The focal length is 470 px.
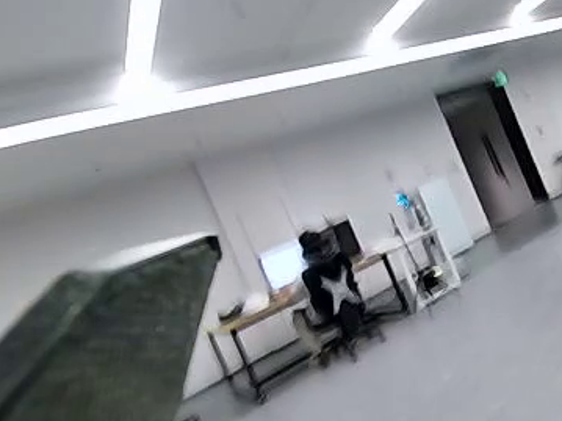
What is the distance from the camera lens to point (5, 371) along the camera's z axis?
59mm

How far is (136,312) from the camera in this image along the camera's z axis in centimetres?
7.4

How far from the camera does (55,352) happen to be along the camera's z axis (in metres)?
0.061

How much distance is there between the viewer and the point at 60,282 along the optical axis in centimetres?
7.1

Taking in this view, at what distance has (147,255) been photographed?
3.13 inches

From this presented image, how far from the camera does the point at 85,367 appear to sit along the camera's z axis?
0.065 meters

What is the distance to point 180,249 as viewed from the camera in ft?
0.286

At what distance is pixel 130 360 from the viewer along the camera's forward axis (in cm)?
7.2
